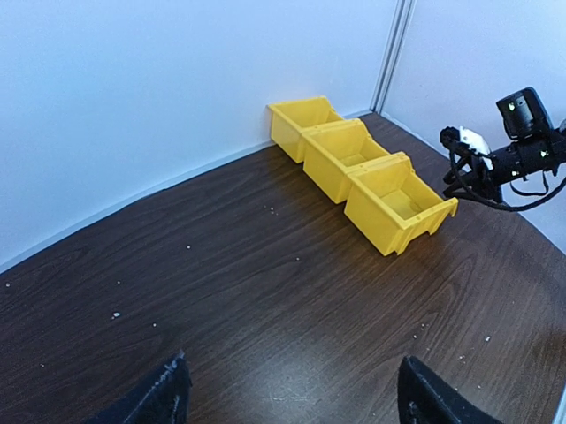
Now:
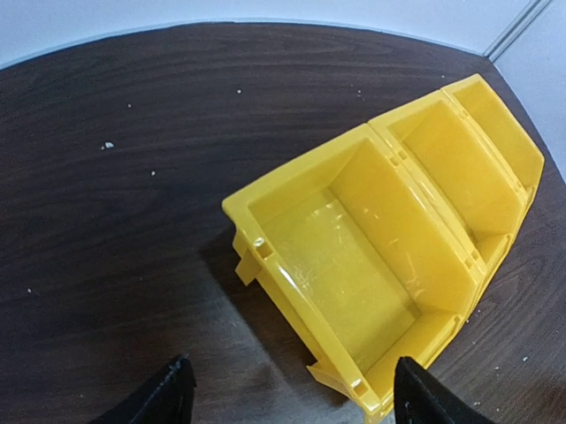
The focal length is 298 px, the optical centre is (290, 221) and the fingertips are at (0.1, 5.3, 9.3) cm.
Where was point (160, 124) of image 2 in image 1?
[146, 289]
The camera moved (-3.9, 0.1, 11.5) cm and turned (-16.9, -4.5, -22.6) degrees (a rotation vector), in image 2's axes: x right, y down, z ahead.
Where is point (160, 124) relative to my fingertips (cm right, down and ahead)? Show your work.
Same point in image 1: (146, 289)
Lens distortion: too large to triangulate
Estimated depth ~ 24.7 cm
Right of the camera ~ -11.9 cm
Down from the camera ~ -8.9 cm
From the fingertips = (right, down, depth) - fingertips = (-11.9, -8.9, 24.7) - (0.1, 5.3, 9.3) = (-12.0, -14.2, 15.4) cm
If I closed now, would that point be between the fingertips? no
